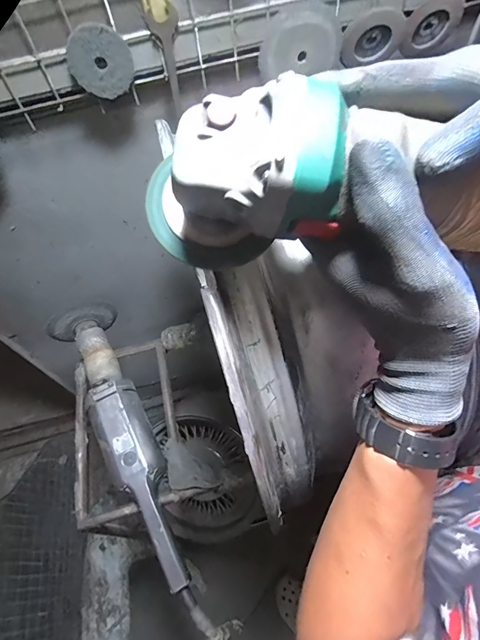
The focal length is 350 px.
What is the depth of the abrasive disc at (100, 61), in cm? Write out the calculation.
Edges: (100, 23), (100, 98)
Real size ≈ 10.7 cm
Apparent size = 98 - 23 = 75 px
Distance = focal length · real size / apparent size = 350 · 10.7 / 75 = 49.9 cm
